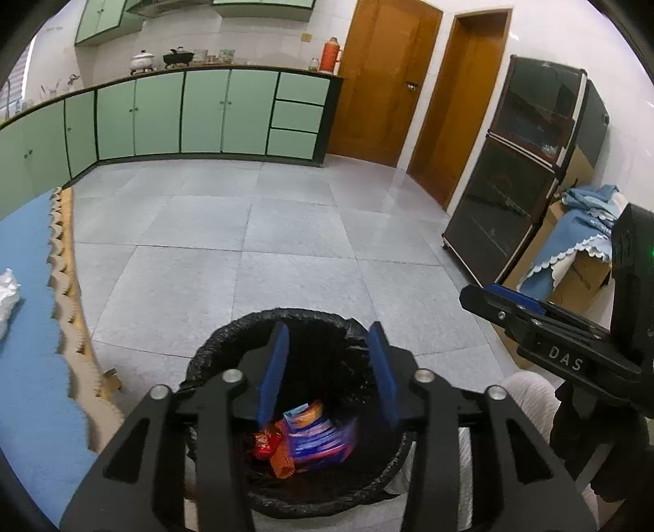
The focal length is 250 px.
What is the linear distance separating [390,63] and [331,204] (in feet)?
5.79

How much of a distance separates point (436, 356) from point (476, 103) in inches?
84.28

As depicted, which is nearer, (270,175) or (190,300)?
(190,300)

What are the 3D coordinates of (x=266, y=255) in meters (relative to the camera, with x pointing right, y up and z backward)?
(-0.257, 0.053, -0.994)

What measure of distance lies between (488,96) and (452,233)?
140.3 cm

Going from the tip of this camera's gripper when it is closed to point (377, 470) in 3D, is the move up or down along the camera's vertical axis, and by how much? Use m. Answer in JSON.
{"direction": "down", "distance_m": 0.251}

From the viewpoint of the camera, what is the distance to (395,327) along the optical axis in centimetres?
85.1

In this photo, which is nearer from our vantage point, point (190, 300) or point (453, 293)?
point (190, 300)

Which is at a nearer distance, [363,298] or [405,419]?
[405,419]

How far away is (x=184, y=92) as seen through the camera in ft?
4.25

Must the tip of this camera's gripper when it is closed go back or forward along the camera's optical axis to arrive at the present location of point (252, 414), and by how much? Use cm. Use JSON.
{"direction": "back", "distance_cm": 6.6}

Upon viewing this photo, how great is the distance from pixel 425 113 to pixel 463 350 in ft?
7.68

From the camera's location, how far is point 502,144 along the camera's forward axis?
879mm

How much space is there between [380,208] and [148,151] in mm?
1921

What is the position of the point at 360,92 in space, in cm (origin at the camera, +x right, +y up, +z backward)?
(29.5, 171.5, -201.2)

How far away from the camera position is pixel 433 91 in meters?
1.93

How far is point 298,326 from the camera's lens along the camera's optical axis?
433 mm

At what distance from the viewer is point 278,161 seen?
1861mm

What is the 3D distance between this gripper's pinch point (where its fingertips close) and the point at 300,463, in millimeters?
402

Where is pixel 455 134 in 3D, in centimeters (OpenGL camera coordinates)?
(119.5, 127.9, -194.8)

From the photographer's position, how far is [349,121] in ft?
7.25

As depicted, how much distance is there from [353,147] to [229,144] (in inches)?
50.54

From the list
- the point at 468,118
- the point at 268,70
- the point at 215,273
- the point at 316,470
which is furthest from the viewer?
the point at 468,118

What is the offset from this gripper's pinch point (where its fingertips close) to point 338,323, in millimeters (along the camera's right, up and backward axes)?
(14, -59, -295)

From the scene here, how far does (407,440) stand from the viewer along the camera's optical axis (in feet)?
0.95

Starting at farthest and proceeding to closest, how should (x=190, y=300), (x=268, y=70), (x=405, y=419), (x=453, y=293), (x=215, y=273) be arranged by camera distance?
(x=268, y=70) > (x=453, y=293) > (x=215, y=273) > (x=190, y=300) > (x=405, y=419)

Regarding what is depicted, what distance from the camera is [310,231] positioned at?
1.20 metres
